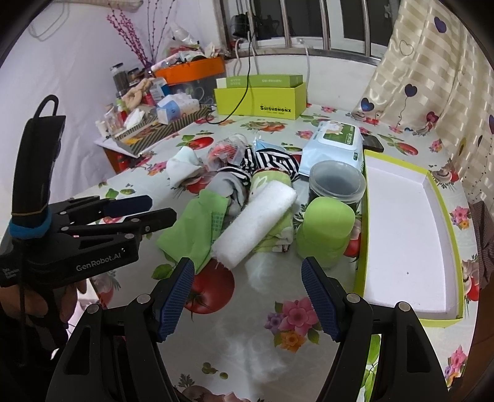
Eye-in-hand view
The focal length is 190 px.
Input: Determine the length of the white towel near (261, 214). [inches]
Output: About 3.9 inches.
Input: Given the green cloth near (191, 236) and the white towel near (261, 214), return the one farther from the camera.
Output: The green cloth, I'd say.
